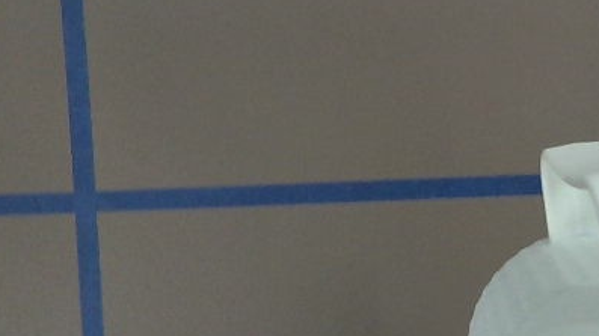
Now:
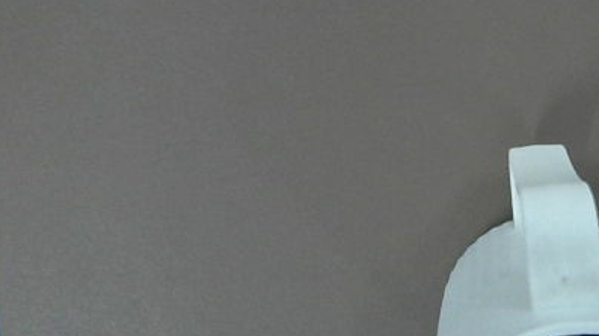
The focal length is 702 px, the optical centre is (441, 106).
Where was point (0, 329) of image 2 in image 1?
out of view
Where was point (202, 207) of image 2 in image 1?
out of view
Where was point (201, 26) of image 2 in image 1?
[296, 328]
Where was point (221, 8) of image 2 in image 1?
[312, 314]
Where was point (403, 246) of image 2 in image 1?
out of view
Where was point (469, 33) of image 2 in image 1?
hidden
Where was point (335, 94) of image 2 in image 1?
out of view
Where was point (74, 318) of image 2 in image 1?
out of view
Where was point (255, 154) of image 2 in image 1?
out of view
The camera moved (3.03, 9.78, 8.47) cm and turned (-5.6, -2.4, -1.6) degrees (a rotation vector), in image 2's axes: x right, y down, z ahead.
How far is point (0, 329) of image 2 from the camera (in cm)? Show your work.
Same point in image 1: out of view, so can't triangulate
Depth by eye: about 27.1 cm
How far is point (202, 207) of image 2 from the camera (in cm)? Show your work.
Same point in image 1: out of view, so can't triangulate
Depth by eye: about 26.0 cm
